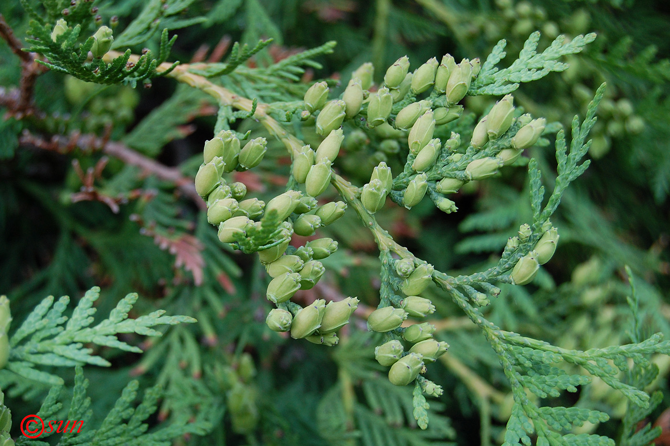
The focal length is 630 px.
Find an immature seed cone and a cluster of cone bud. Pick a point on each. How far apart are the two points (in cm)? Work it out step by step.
Immature seed cone: pixel (500, 117), depth ~ 11.7 cm
Cluster of cone bud: pixel (412, 333), depth ~ 11.4 cm
Difference in the image plane ~ 4.3 cm
Depth difference = 11.7 - 11.4 = 0.3 cm
Total distance = sqrt(difference in the image plane**2 + depth difference**2) = sqrt(4.3**2 + 0.3**2) = 4.3 cm
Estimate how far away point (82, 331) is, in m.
0.123
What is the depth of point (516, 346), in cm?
11.7
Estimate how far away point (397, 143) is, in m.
0.139
